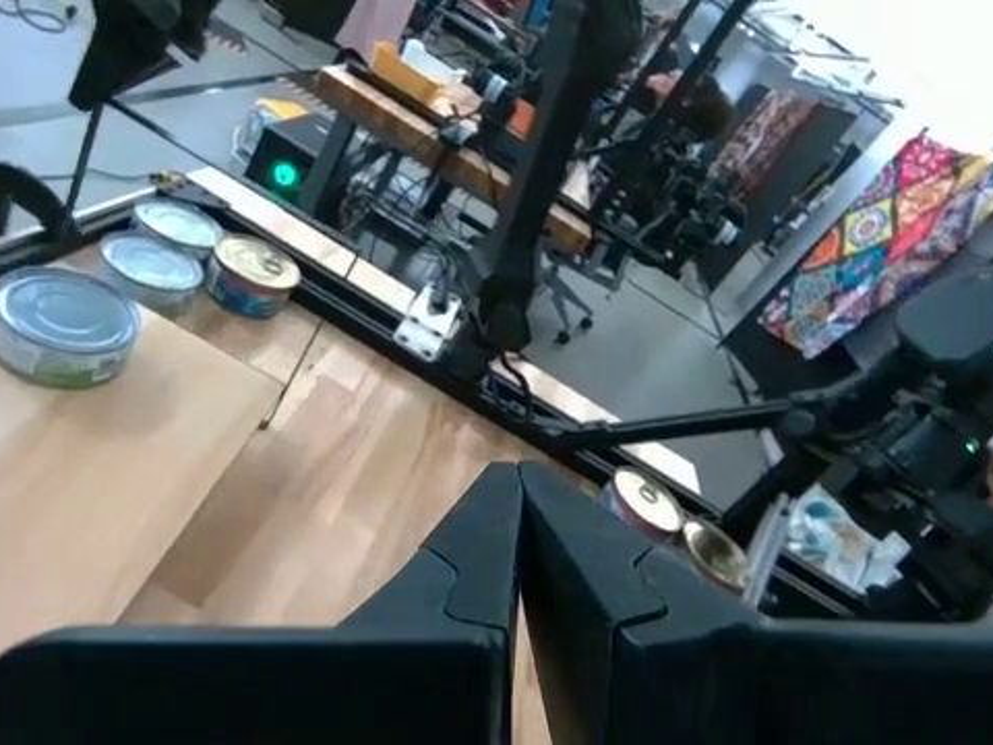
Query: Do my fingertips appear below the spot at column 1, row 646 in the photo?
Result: no
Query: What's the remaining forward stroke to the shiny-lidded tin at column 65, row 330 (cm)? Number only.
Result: 30.3
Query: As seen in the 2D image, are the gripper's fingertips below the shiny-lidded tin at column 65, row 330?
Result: yes
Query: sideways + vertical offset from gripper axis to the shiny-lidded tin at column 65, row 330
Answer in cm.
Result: left: 25.8, down: 5.8
